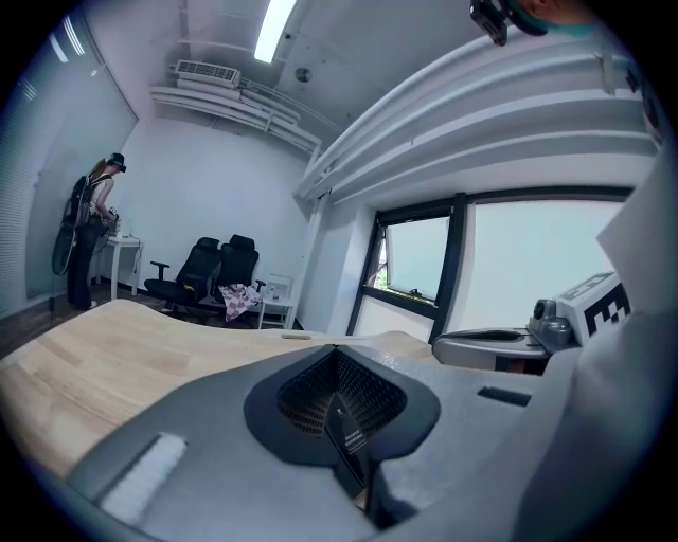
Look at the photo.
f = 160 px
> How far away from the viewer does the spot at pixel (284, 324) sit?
214.6 cm
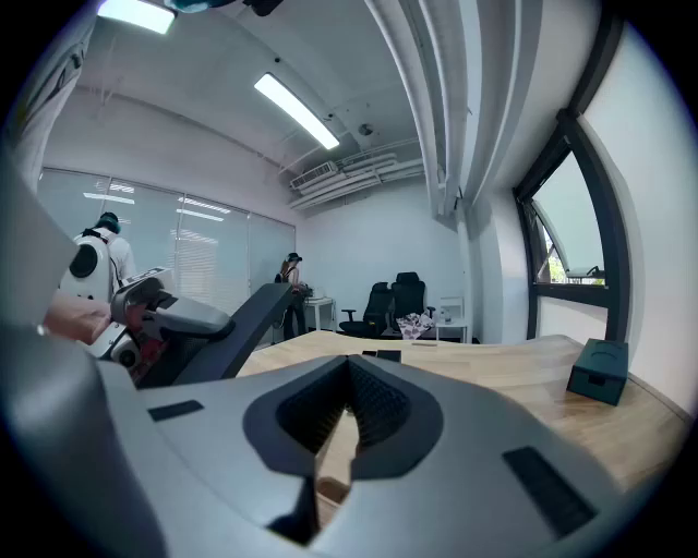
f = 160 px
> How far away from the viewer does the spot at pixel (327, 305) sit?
334.4 cm
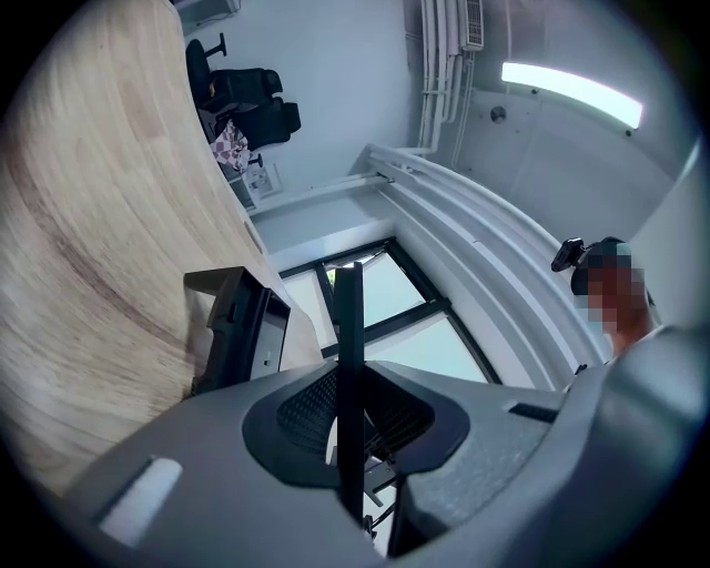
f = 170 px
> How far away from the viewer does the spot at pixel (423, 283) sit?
146.3 cm
